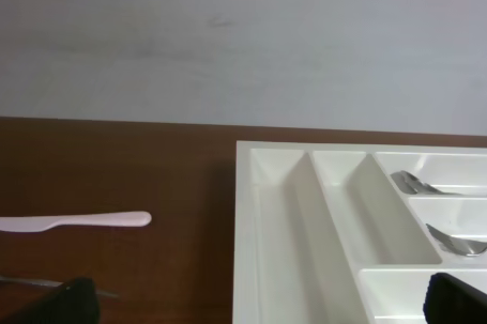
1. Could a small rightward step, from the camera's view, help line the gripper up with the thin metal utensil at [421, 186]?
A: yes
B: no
A
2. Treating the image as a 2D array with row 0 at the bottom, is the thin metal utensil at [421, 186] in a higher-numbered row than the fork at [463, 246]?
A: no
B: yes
B
